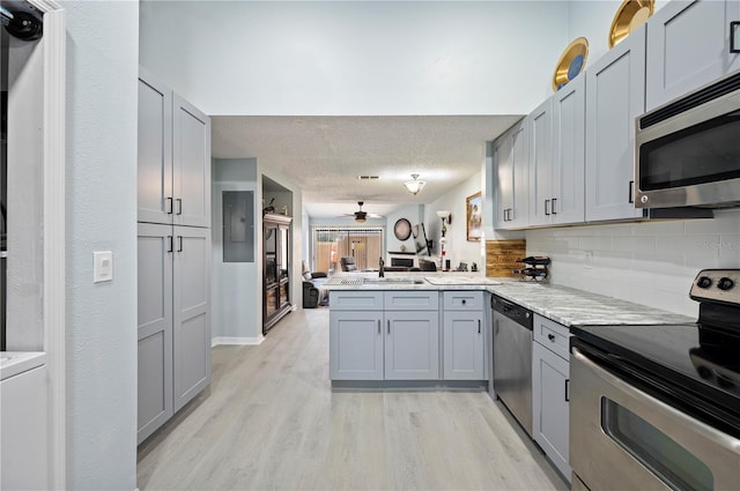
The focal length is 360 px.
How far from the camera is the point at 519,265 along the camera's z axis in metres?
3.53

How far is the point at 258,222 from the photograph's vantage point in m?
4.52

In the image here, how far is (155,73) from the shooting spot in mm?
2969

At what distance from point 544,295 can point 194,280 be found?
2457 millimetres

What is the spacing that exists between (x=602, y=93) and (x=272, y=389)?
3134 millimetres

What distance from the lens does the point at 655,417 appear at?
1091mm

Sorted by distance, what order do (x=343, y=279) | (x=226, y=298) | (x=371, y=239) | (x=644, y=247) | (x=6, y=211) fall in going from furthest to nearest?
(x=371, y=239) → (x=226, y=298) → (x=343, y=279) → (x=644, y=247) → (x=6, y=211)

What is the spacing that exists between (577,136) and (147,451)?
10.5ft

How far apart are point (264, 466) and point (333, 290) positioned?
1349 millimetres

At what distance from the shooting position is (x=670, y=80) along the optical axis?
148 centimetres

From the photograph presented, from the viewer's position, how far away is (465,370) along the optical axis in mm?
2977

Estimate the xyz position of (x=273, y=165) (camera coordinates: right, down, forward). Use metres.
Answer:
(-1.28, -1.06, 4.73)

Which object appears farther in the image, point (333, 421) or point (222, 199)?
point (222, 199)

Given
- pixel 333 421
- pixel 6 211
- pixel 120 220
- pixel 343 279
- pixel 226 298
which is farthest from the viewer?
pixel 226 298

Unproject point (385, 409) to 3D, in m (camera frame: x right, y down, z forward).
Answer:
(0.12, 1.25, 2.71)

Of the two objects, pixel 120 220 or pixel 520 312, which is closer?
pixel 120 220

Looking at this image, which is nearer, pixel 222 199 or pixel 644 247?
pixel 644 247

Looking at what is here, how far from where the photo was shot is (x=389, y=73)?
9.50 ft

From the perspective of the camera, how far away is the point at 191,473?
1952 mm

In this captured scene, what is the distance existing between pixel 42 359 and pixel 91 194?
0.60 metres

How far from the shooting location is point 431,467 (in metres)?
2.00

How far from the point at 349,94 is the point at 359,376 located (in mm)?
2332

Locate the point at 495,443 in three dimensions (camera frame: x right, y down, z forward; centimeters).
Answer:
(79, 124, 223)
